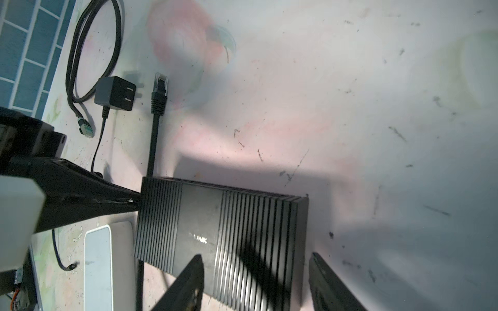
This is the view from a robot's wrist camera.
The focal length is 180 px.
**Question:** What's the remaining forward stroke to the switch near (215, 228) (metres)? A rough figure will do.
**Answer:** Estimated 0.02 metres.

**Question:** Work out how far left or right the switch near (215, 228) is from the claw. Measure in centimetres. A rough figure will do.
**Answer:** About 2 centimetres to the left.

